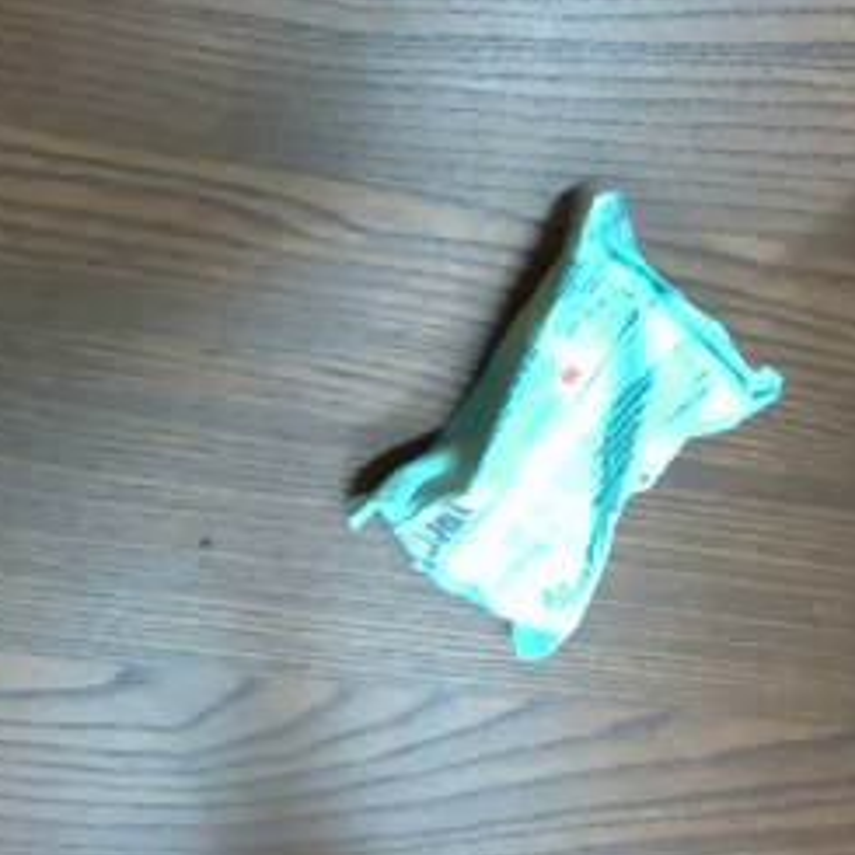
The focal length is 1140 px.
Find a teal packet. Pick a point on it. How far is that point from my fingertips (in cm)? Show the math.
Where the fingertips would meet: pixel (414, 740), depth ≈ 9.5 cm
Teal packet: pixel (619, 375), depth ≈ 31.3 cm
Ahead = object depth - fingertip depth = 31.3 - 9.5 = 21.8 cm
Right of the fingertips ≈ 5.4 cm
Down from the fingertips ≈ -2.4 cm
Straight-line distance = √(ahead² + right² + down²) = √(21.8² + 5.4² + (-2.4)²) = 22.6 cm
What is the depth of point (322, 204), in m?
0.321
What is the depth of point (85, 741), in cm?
36.3
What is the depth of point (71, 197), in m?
0.312
